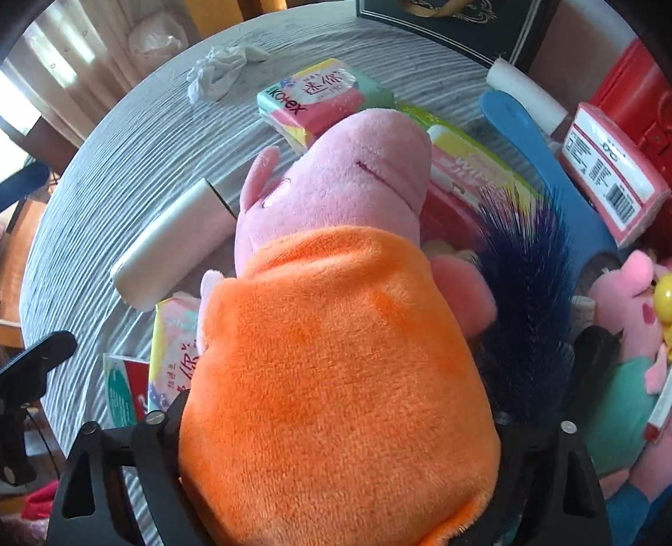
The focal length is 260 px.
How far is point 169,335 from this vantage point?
0.12 metres

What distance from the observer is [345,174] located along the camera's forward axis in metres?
0.09

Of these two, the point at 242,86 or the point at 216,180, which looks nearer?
the point at 216,180

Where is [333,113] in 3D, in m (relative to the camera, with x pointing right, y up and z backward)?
(-0.001, 0.110, -0.160)

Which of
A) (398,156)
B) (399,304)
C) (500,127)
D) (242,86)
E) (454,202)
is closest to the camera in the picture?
(399,304)

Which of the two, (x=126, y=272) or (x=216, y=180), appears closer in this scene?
(x=126, y=272)

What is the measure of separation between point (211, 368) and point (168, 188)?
0.22 metres

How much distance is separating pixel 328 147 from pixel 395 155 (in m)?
0.03

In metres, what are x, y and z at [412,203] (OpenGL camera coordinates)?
(0.027, 0.025, -0.090)

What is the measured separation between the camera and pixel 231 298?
6.8 cm

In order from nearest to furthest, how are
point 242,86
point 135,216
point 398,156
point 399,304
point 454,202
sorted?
1. point 399,304
2. point 398,156
3. point 454,202
4. point 135,216
5. point 242,86

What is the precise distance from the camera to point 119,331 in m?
0.17

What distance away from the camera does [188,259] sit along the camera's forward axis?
0.16 meters

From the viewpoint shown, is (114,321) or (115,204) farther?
(115,204)

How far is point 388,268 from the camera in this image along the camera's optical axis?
0.07 metres

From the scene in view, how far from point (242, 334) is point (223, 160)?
0.20 m

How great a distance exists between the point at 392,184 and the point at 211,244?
0.13 metres

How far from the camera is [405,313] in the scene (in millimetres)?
60

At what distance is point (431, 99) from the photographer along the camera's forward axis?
0.702ft

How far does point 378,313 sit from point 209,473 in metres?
0.06

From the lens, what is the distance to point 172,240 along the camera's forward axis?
0.489ft

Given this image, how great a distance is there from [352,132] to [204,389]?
0.321 feet

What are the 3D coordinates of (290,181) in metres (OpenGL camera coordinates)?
(-0.017, 0.035, -0.095)
